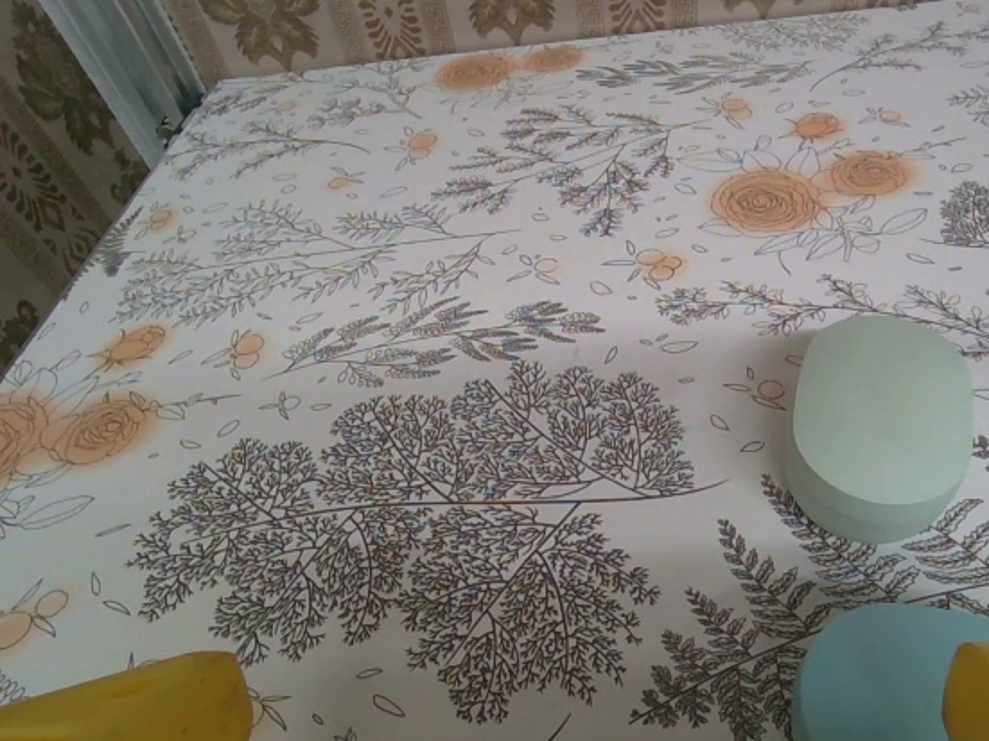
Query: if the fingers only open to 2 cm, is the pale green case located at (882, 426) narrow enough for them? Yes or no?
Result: no
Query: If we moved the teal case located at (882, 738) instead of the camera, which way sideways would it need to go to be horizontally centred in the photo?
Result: left
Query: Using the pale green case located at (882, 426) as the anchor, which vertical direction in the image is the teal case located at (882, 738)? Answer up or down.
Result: down
